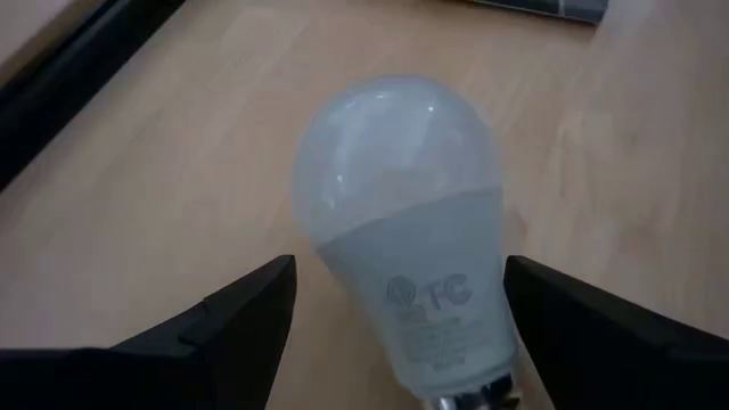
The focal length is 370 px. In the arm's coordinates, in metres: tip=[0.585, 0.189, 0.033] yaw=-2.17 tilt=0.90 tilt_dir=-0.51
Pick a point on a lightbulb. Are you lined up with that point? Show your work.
Lightbulb: pixel (399, 216)
Going straight down, the gripper lands at: (401, 271)
Error right in the image ≈ 0.000 m
Error up in the image ≈ 0.009 m
Image right, in the arm's axes = (cos(yaw), sin(yaw)) = (cos(-2.17), sin(-2.17)) = (-0.564, -0.826)
Image up, in the arm's axes = (-sin(yaw), cos(yaw)) = (0.826, -0.564)
Move = error right × image right + error up × image up = 0.000 × (-0.564, -0.826) + 0.009 × (0.826, -0.564) = (0.007, -0.005) m
Target = tip + move = (0.585, 0.189) + (0.007, -0.005) = (0.592, 0.184) m
Length of the move = √(0.007² + (-0.005)²) = 0.009 m
Lined up (within 0.02 m)? 0.009 < 0.02, so yes
